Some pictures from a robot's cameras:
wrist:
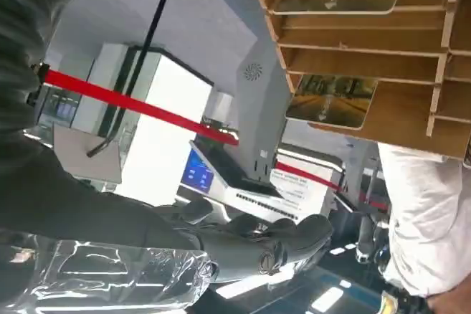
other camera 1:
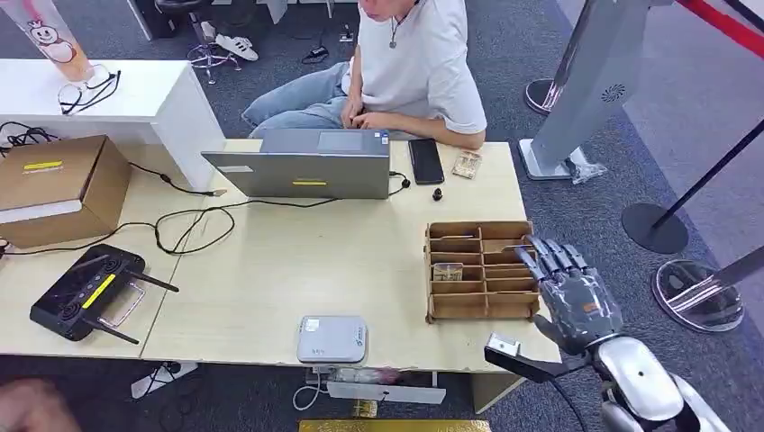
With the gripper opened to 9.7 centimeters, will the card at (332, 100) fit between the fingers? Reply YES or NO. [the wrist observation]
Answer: YES
